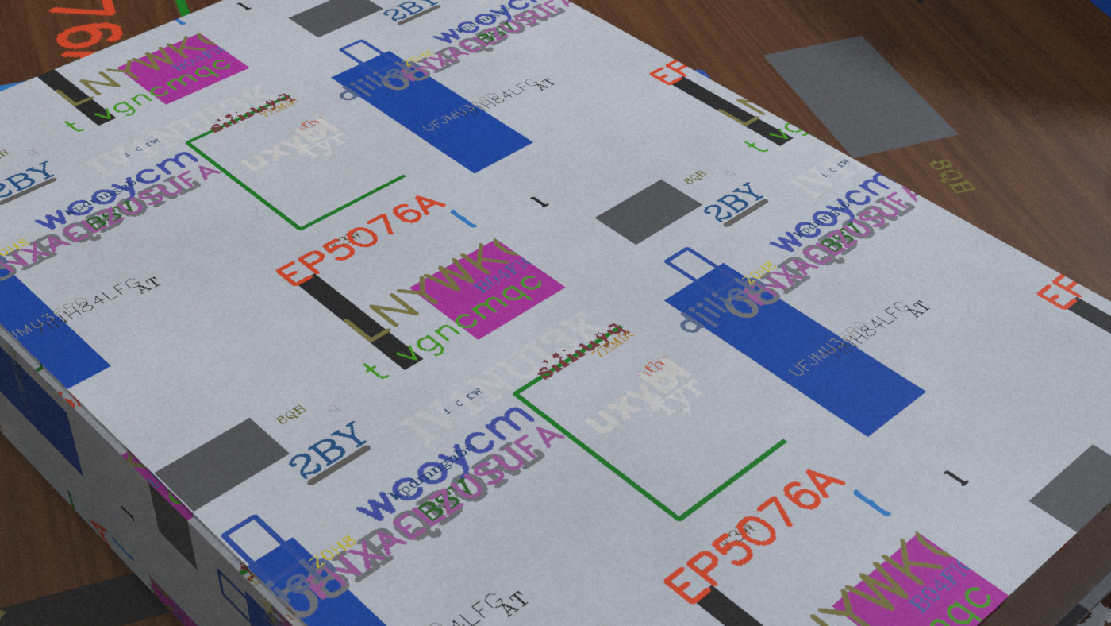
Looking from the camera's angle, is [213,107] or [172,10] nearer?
[213,107]

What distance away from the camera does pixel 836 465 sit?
0.771ft

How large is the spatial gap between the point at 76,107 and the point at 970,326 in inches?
6.59

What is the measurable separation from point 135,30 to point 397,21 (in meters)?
0.090

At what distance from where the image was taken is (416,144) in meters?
0.294

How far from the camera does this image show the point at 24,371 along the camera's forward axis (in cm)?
25.4

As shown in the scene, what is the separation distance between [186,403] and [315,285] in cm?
3.2

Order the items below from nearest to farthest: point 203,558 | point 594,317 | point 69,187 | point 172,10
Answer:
point 203,558, point 594,317, point 69,187, point 172,10

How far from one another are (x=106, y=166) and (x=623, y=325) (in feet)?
0.328

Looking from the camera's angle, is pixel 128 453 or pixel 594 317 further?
pixel 594 317

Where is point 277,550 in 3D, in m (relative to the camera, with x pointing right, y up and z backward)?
(-0.038, -0.033, -0.221)

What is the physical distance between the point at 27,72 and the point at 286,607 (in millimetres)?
201

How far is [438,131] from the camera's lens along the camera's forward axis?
11.70 inches

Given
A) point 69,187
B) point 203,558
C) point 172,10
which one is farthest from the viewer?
point 172,10

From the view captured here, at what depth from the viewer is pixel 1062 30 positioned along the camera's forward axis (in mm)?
390

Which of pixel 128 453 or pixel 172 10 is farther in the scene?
pixel 172 10

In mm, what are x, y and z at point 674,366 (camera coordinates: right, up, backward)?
(19, -8, -250)

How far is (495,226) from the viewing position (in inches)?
10.87

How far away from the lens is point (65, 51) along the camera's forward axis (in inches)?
14.82

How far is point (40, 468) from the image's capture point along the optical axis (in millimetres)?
274

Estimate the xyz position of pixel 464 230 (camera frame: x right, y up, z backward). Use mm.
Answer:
(-16, 14, -275)

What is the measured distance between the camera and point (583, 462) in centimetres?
23.5

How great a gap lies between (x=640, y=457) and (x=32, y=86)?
147 millimetres
